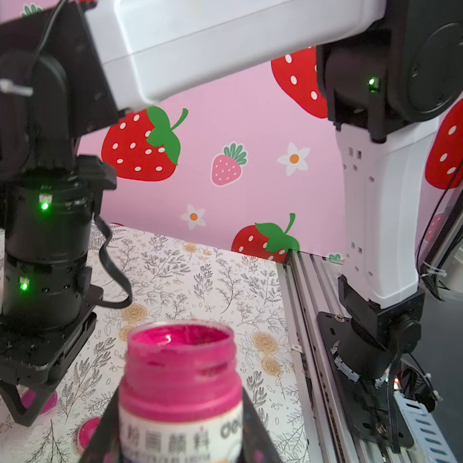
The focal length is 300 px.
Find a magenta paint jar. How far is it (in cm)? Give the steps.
Pixel: (181, 386)
Endpoints: (119, 401), (242, 401)
Apparent size = 242 - 119 = 123 px
True size: about 2.8 cm
Depth = focal length * true size / apparent size = 300 * 2.8 / 123 = 6.8 cm
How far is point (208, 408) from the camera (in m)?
0.063
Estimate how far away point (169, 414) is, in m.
0.062
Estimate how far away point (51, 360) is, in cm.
20.3
